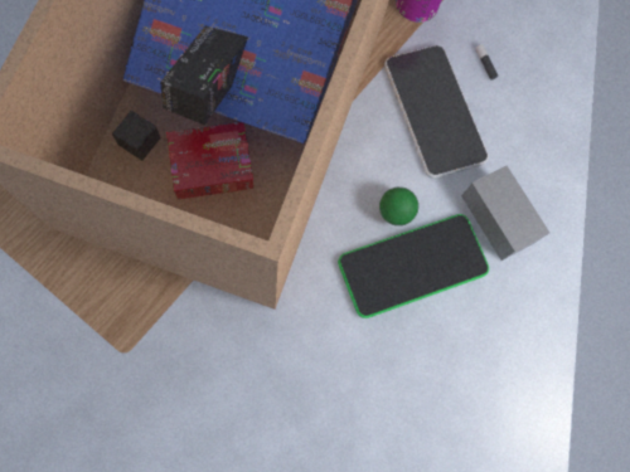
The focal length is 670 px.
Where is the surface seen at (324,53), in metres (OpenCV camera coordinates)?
(0.010, -0.186, 0.679)

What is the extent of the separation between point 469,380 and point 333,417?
14.8cm

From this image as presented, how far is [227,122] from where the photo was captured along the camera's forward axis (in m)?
0.759

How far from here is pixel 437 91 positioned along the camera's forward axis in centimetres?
78.2

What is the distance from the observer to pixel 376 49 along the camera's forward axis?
80.1 centimetres

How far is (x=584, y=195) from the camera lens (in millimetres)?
768

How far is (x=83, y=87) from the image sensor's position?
652 millimetres

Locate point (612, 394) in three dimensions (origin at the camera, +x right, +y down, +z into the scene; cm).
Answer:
(60.1, 32.0, 136.6)

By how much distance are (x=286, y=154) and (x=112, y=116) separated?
201mm

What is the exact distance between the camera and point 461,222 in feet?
2.431

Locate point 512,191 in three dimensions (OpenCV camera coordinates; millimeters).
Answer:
(210, -47, 717)

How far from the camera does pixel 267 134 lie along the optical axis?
29.88 inches

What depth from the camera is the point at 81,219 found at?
0.610m

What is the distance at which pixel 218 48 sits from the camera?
66.9 cm

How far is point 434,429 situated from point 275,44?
42.6cm
